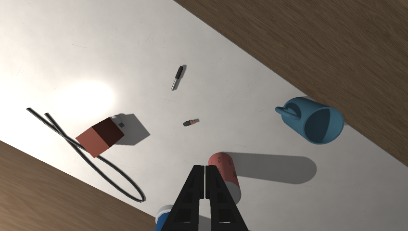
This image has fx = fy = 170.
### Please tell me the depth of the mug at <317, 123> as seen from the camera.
roughly 38.0 cm

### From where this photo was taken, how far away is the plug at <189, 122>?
roughly 41.1 cm

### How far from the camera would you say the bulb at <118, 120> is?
roughly 40.6 cm

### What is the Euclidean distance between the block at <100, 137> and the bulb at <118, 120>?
roughly 5.8 cm

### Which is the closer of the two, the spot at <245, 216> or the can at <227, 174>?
the can at <227, 174>

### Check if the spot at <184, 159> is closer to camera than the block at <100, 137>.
no

